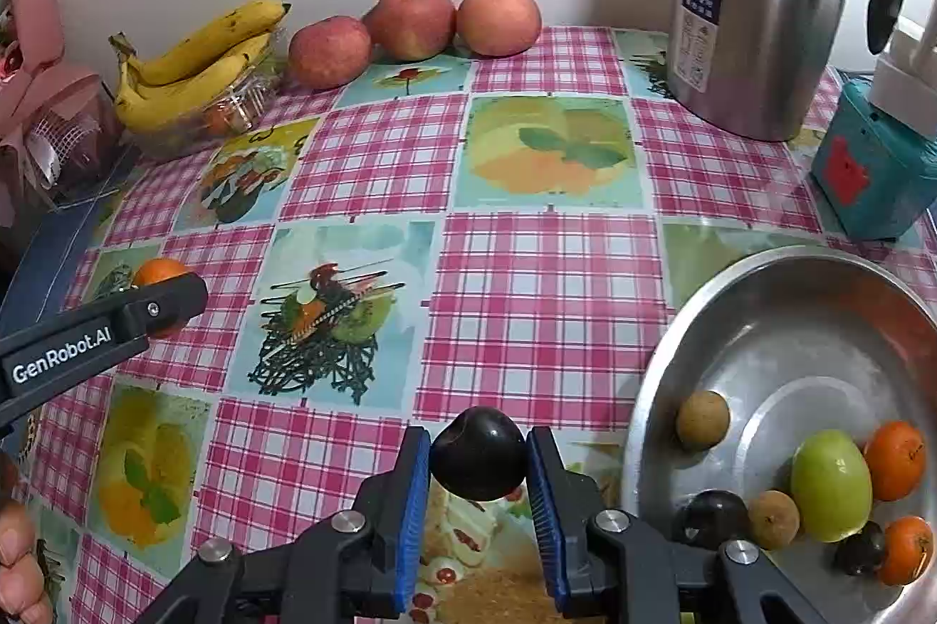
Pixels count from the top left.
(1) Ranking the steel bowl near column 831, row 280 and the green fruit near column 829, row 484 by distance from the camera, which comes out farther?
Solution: The steel bowl.
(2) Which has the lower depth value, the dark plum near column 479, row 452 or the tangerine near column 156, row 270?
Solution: The dark plum.
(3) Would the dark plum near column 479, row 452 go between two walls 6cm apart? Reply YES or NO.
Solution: YES.
